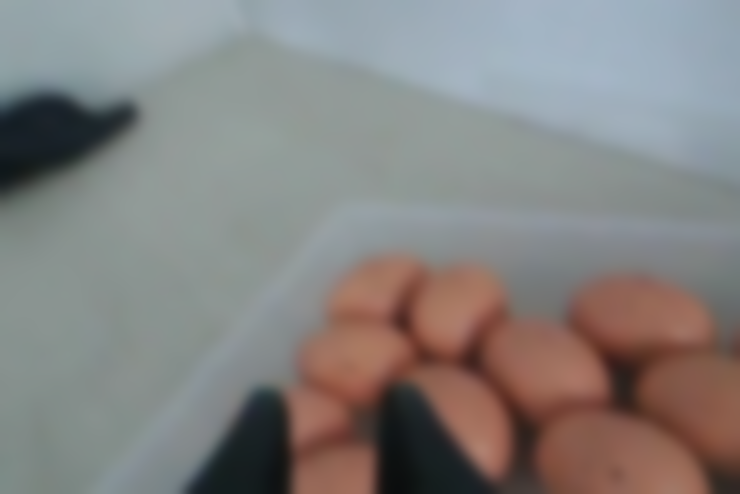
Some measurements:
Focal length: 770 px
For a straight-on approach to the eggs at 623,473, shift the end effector 9.6 centimeters right and 8.7 centimeters down.
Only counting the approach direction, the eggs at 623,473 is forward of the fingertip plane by 10.5 centimeters.
